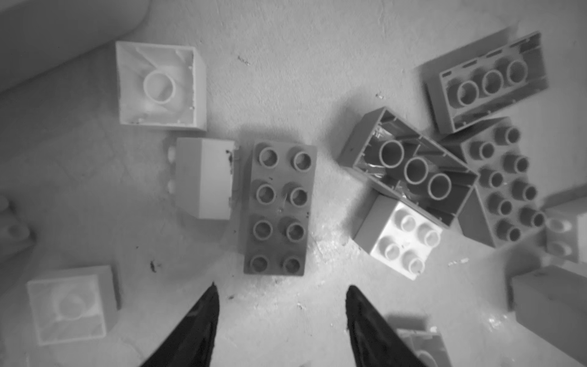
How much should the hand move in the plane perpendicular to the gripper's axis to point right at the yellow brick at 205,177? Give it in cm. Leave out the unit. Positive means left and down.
(+3.1, -4.9)
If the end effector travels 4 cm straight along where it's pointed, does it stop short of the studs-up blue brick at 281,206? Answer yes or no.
No
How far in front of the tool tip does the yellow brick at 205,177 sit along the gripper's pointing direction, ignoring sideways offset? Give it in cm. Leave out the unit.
1.5
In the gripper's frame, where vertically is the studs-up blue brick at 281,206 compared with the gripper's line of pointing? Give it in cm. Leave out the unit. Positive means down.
-3.0
